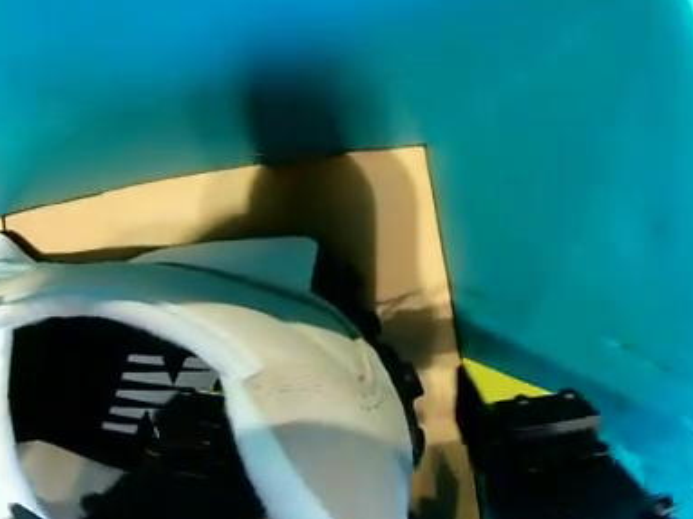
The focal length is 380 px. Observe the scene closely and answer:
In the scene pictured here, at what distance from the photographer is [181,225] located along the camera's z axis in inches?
5.79

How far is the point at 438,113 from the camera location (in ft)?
0.389

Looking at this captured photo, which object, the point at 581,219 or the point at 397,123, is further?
the point at 397,123

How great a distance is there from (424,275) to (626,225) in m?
0.106

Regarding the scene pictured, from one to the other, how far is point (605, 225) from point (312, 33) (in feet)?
0.240

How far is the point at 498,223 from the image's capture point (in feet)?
0.373

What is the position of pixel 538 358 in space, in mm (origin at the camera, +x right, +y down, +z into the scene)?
(60, 33, 107)

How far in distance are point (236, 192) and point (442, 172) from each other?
84 mm

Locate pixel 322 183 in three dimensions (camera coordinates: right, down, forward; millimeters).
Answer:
(-10, -31, 155)

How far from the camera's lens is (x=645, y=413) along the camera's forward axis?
2.50 inches

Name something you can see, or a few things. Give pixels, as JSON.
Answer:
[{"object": "white shoe", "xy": [303, 396]}]

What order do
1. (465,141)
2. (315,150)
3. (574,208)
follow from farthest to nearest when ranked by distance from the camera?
(315,150), (465,141), (574,208)

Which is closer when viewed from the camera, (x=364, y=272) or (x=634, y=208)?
(x=634, y=208)

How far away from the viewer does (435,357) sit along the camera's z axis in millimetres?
167

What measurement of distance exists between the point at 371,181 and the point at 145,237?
0.327 feet

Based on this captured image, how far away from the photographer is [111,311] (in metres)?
0.077

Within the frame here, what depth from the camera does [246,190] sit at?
0.151m

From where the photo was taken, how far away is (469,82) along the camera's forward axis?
9.6cm
